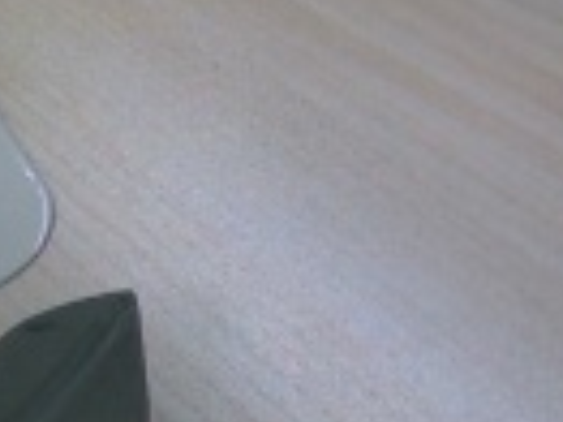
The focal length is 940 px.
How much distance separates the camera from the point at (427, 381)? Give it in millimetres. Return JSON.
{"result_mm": 106}
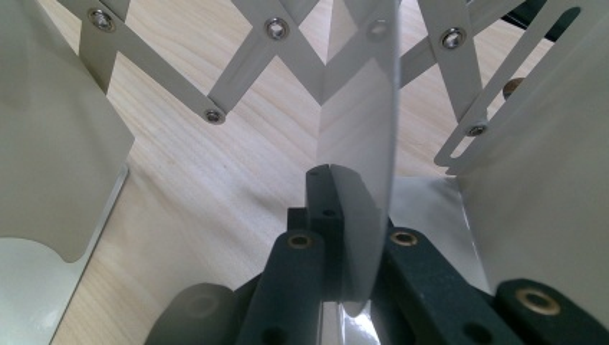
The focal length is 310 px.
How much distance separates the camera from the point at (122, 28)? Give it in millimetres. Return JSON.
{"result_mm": 120}
